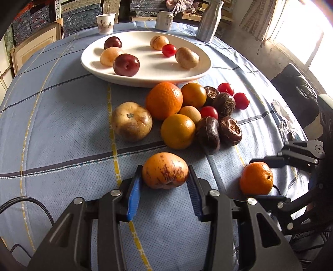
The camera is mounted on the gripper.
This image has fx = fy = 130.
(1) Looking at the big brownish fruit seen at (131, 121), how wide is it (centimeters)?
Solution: Something like 4.3 cm.
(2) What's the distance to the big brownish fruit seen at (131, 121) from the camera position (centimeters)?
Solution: Its depth is about 12.1 cm.
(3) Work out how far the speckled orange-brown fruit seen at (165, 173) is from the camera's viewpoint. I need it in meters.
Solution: Approximately 0.096 m.
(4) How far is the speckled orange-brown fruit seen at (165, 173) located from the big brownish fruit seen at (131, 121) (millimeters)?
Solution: roughly 60 mm
